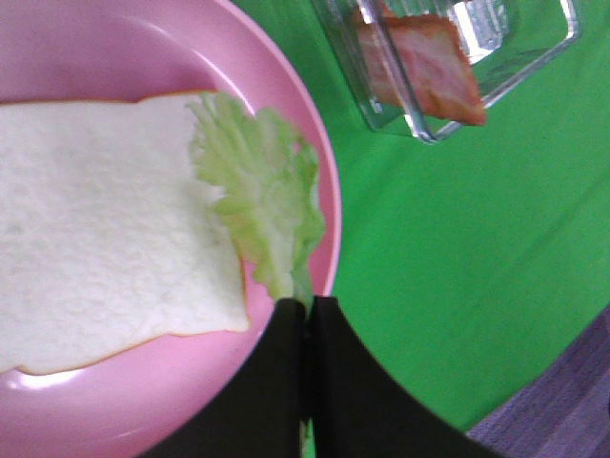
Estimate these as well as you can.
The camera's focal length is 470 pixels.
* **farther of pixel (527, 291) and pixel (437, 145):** pixel (527, 291)
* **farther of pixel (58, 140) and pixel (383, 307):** pixel (383, 307)
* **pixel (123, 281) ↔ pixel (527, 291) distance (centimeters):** 28.5
